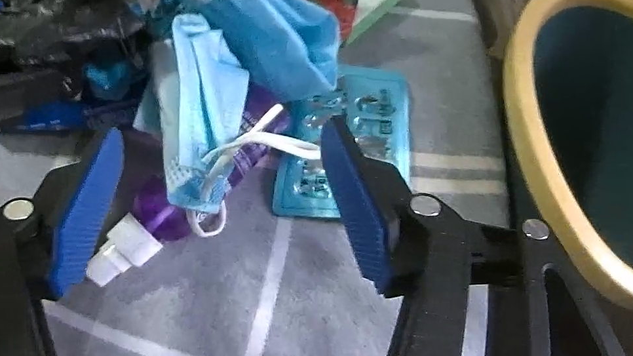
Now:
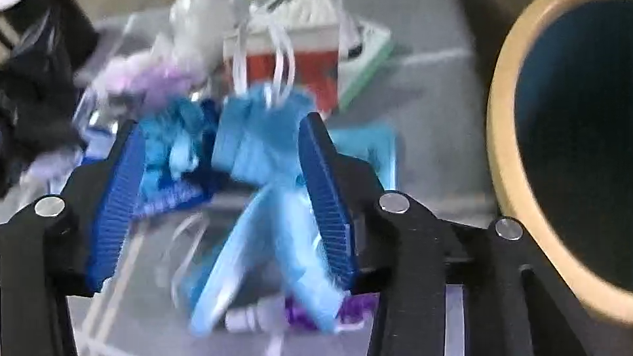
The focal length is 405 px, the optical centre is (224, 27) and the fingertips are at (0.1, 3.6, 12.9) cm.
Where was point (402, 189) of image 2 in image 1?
[412, 140]
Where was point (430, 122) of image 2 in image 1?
[440, 78]
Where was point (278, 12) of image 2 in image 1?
out of view
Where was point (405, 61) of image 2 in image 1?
[414, 13]
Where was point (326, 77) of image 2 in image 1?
[345, 1]
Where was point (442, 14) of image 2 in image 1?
out of view
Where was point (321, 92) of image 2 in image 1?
[338, 15]
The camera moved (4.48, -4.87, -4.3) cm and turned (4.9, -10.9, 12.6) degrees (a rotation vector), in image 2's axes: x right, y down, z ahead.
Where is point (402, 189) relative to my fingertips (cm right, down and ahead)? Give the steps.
Same point in image 1: (412, 140)
Lens distortion: large, but it has little effect on this depth
With the camera's turn undone = (412, 140) rotated by (-4.9, 10.9, -12.6) degrees = (551, 135)
Shift in x = 551 - 402 = 149 px
Pixels from centre = 551 - 224 = 327 px
Depth = (focal length × move right - pixels from centre × move ahead) / shift = (405 × 4.48 - 327 × (-4.3)) / 149 = (1814.4 - (-1406.1)) / 149 = 3220.5 / 149 = 21.6 cm
Right of the camera ≈ 10.9 cm
Down from the camera ≈ 9.9 cm
From the fingertips = (right, down, depth) - fingertips = (10.9, 9.9, 21.6) - (0.1, 3.6, 12.9) = (10.8, 6.3, 8.7) cm
Would closing now pinch that exact spot? no
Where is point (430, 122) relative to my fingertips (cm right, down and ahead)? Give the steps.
Same point in image 1: (440, 78)
Lens distortion: large, but it has little effect on this depth
With the camera's turn undone = (440, 78) rotated by (-4.9, 10.9, -12.6) degrees = (566, 58)
Shift in x = 566 - 430 = 136 px
Pixels from centre = 566 - 224 = 342 px
Depth = (focal length × move right - pixels from centre × move ahead) / shift = (405 × 4.48 - 342 × (-4.3)) / 136 = (1814.4 - (-1470.6)) / 136 = 3285 / 136 = 24.2 cm
Right of the camera ≈ 13.9 cm
Down from the camera ≈ 6.3 cm
From the fingertips = (right, down, depth) - fingertips = (13.9, 6.3, 24.2) - (0.1, 3.6, 12.9) = (13.8, 2.7, 11.3) cm
Would closing now pinch that exact spot? no
